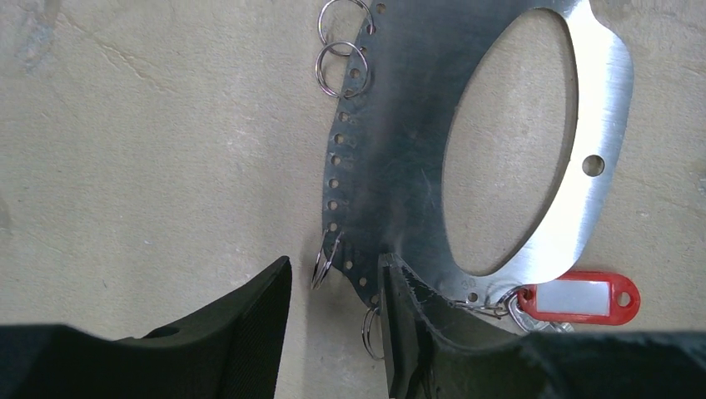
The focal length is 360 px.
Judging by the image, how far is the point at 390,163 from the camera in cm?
15.7

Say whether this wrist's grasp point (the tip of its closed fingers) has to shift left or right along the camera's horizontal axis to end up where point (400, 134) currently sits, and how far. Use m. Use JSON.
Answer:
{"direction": "right", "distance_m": 0.026}

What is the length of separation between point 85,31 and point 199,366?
17.3 cm

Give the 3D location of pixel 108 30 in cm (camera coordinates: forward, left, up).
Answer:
(16.0, 11.2, 7.7)

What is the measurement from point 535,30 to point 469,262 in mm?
104

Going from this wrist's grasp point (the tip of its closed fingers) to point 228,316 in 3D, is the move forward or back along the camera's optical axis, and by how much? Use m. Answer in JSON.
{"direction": "back", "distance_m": 0.062}

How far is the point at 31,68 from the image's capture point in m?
0.16

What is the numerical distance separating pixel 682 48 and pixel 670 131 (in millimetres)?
35

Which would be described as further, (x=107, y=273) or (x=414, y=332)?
(x=107, y=273)

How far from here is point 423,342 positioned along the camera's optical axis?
0.248ft

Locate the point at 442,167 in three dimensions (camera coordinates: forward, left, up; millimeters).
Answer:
(156, -37, 15)

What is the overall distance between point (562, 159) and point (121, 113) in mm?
197

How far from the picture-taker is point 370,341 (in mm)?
163

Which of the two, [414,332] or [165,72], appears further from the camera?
[165,72]

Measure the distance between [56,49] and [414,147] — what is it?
0.17 m

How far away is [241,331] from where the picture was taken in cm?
8.3

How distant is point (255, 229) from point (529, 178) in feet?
0.41

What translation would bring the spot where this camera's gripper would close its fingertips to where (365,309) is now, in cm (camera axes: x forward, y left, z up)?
(1.4, -1.1, -2.5)

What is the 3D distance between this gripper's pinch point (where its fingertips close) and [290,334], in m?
0.05

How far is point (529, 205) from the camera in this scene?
0.16 m

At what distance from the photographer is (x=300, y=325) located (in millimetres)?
164

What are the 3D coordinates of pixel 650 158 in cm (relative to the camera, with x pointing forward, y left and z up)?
(15.3, -12.7, 1.8)

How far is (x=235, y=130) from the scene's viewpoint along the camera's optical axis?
160mm

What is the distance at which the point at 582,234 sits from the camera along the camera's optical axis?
0.15 metres
